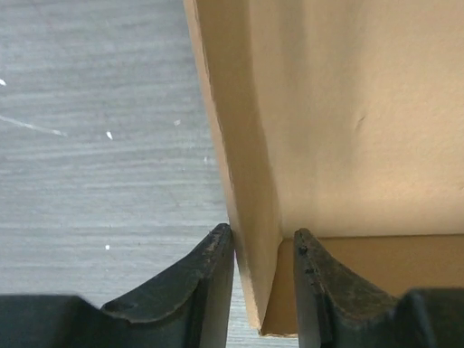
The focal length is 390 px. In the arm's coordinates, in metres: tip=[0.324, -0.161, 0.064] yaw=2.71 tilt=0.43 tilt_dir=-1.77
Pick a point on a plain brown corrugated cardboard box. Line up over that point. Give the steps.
Plain brown corrugated cardboard box: pixel (429, 94)
Spot straight below the gripper: (264, 219)
Error right in the image ≈ 0.066 m
Error up in the image ≈ 0.045 m
Image right, in the arm's axes = (cos(yaw), sin(yaw)) = (cos(2.71), sin(2.71)) = (-0.908, 0.418)
Image up, in the arm's axes = (-sin(yaw), cos(yaw)) = (-0.418, -0.908)
Move = error right * image right + error up * image up = 0.066 * (-0.908, 0.418) + 0.045 * (-0.418, -0.908) = (-0.079, -0.013) m
Goal = tip + move = (0.324, -0.161) + (-0.079, -0.013) = (0.245, -0.174) m
Distance to move = sqrt((-0.079)^2 + (-0.013)^2) = 0.080 m
Lined up before moving (within 0.02 m)? 0.080 >= 0.02, so no
